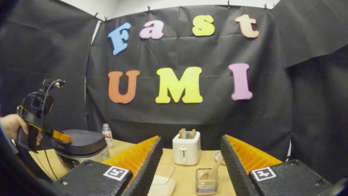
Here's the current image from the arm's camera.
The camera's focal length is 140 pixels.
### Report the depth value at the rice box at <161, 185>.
I'd say 39.3 centimeters.

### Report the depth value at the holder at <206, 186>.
I'd say 34.7 centimeters.

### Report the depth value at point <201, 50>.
I'd say 97.6 centimeters.

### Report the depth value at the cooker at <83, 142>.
I'd say 37.6 centimeters.

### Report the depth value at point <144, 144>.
I'd say 13.7 centimeters.

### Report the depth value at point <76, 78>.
I'd say 100.1 centimeters.

